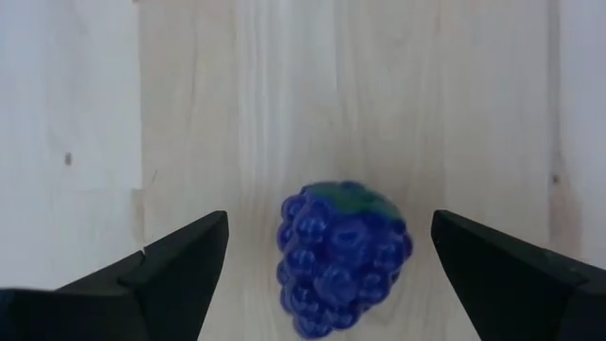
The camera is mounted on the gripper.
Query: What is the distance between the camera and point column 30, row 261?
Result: 6.2 in
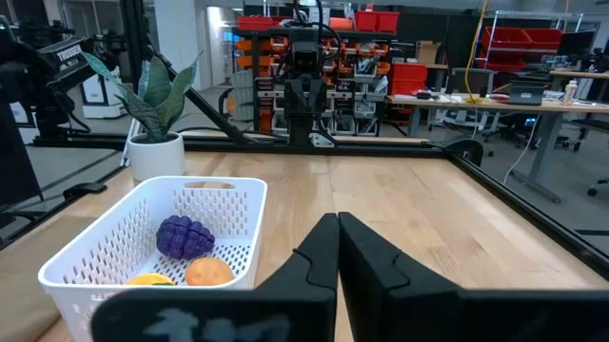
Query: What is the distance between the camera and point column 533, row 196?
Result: 91.9 in
